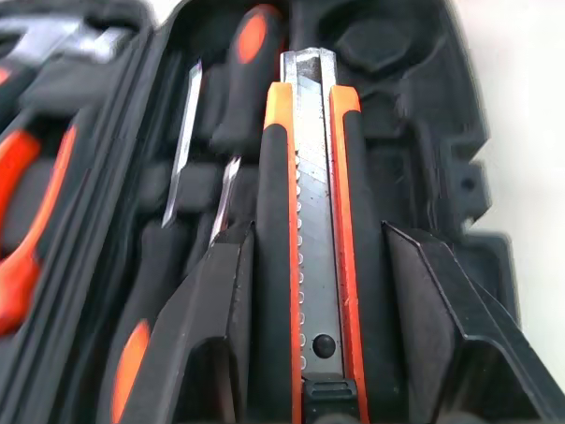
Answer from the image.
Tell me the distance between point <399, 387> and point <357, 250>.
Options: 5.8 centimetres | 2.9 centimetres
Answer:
2.9 centimetres
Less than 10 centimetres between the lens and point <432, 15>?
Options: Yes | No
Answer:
No
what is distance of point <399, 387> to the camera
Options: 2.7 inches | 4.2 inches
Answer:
2.7 inches
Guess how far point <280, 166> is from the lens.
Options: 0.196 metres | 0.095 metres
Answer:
0.095 metres
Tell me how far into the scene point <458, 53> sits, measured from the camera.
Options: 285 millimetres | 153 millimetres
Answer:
153 millimetres
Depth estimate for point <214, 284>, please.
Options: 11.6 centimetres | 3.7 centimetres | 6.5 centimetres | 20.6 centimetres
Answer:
6.5 centimetres
